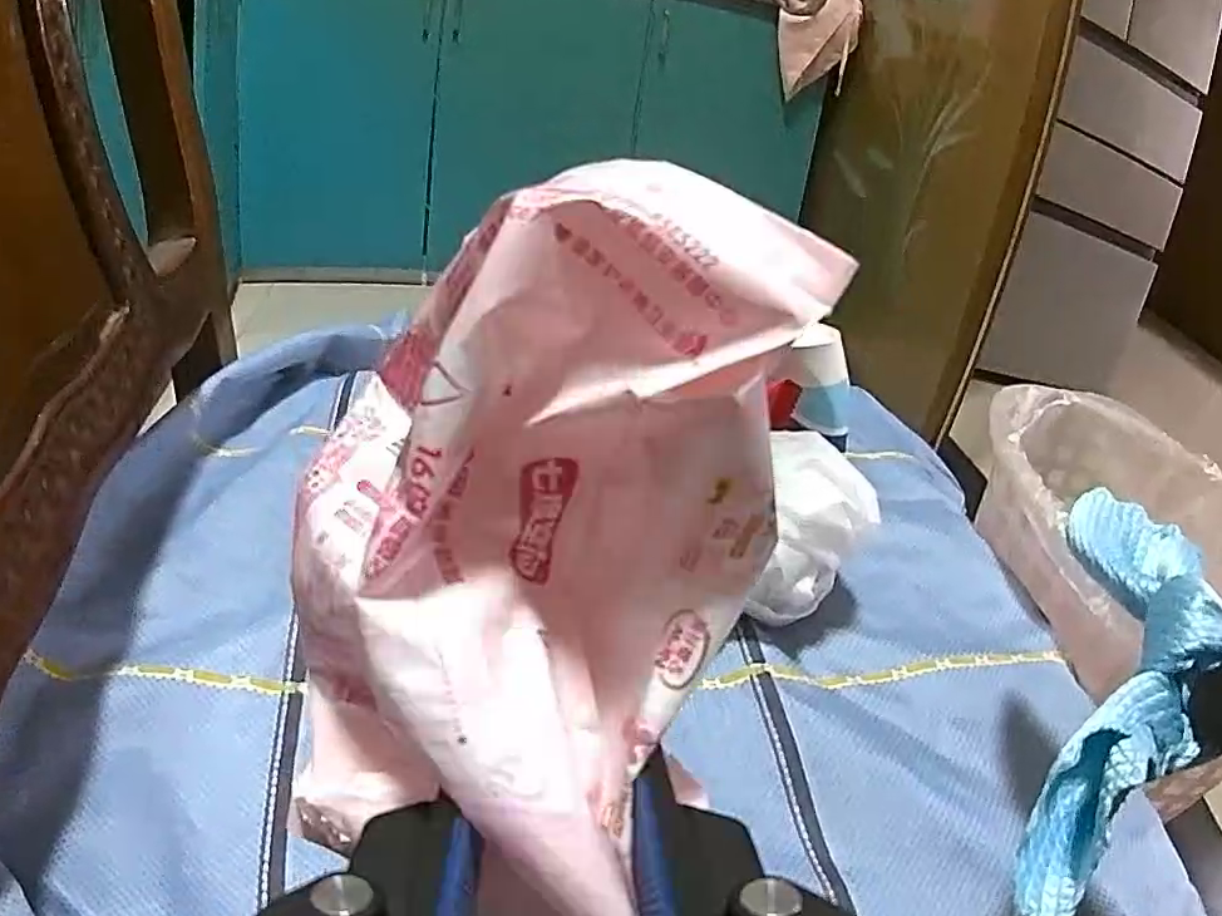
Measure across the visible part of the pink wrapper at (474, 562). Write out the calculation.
True span ≈ 6.4 cm
Edge pixels: (296, 510), (726, 636)
Apparent span = √((726 − 296)² + (636 − 510)²) = 448 px
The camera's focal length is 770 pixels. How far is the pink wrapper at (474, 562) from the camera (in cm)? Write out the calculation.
Distance from the camera = focal length × true span / apparent span = 770 × 6.4 / 448 = 11.0 cm
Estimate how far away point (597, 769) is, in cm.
10.2
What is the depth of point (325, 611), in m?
0.10
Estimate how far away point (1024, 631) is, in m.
0.30
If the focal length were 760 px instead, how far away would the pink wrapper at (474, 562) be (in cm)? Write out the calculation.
Distance from the camera = focal length × true span / apparent span = 760 × 6.4 / 448 = 10.9 cm
